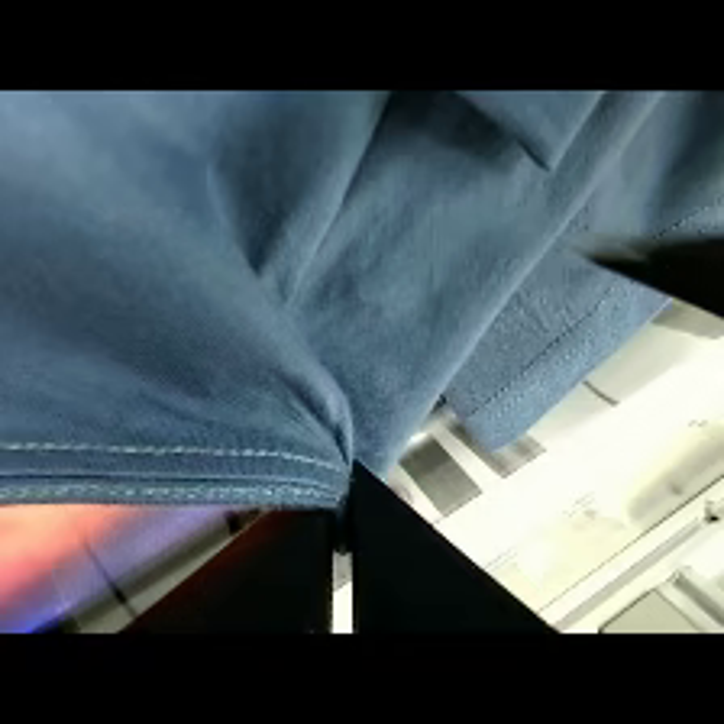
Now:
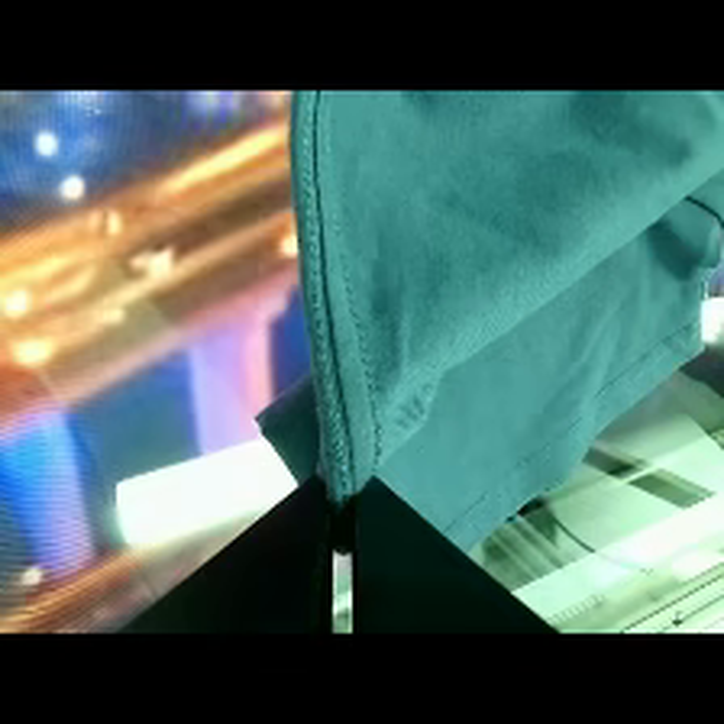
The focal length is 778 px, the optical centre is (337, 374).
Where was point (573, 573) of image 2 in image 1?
[496, 501]
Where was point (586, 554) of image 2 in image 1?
[509, 470]
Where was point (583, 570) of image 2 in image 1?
[513, 493]
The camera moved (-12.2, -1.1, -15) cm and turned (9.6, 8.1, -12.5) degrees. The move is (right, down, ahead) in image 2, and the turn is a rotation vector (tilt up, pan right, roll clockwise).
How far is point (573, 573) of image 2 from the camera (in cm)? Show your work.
Match in image 1: (496, 501)
Lens distortion: small
Corrected for the turn = (496, 501) rotated by (-9.6, -8.1, 12.5) degrees = (343, 657)
Shift in x = 343 - 573 = -230 px
Pixels from centre = 343 - 337 = 6 px
Depth = (focal length * move right - pixels from centre * move ahead) / shift = (778 * (-12.2) - 6 * (-15)) / (-230) = (-9491.6 - (-90)) / (-230) = -9401.6 / (-230) = 40.9 cm
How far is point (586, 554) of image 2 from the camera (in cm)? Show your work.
Match in image 1: (509, 470)
Lens distortion: small
Corrected for the turn = (509, 470) rotated by (-9.6, -8.1, 12.5) degrees = (362, 627)
Shift in x = 362 - 586 = -224 px
Pixels from centre = 362 - 337 = 25 px
Depth = (focal length * move right - pixels from centre * move ahead) / shift = (778 * (-12.2) - 25 * (-15)) / (-224) = (-9491.6 - (-375)) / (-224) = -9116.6 / (-224) = 40.7 cm
